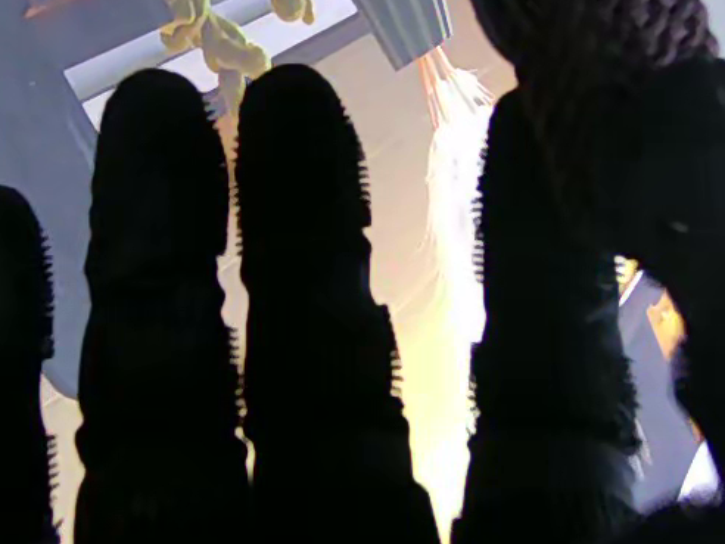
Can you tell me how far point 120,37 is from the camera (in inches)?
16.81

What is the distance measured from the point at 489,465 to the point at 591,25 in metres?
0.06

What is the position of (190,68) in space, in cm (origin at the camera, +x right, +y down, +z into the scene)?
(-10.1, -12.0, 45.7)

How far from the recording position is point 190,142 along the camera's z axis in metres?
0.10

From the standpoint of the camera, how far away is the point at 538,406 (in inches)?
4.31

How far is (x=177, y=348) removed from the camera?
103 millimetres

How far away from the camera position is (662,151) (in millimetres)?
85

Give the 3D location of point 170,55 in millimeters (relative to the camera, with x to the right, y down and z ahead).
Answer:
(-112, -125, 448)

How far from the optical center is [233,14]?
1.586 feet

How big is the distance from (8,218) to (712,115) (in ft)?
0.28

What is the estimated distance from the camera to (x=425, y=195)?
0.60 metres

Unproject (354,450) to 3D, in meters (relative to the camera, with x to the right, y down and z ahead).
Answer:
(-0.001, 0.022, 0.104)

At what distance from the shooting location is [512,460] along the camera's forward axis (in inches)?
4.27

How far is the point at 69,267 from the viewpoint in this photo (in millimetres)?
399

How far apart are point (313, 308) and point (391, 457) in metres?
0.02

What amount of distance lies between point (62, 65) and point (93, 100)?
0.079ft
